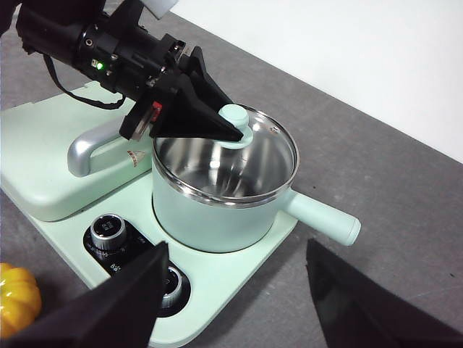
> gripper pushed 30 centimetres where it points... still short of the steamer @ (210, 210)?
No
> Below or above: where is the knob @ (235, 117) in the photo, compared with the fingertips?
Above
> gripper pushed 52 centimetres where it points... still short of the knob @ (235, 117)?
No
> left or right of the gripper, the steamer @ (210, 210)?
Left
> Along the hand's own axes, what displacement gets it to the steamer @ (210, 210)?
Left by 2.5 centimetres; down by 7.0 centimetres; forward by 16.5 centimetres
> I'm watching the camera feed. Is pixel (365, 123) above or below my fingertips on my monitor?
Above
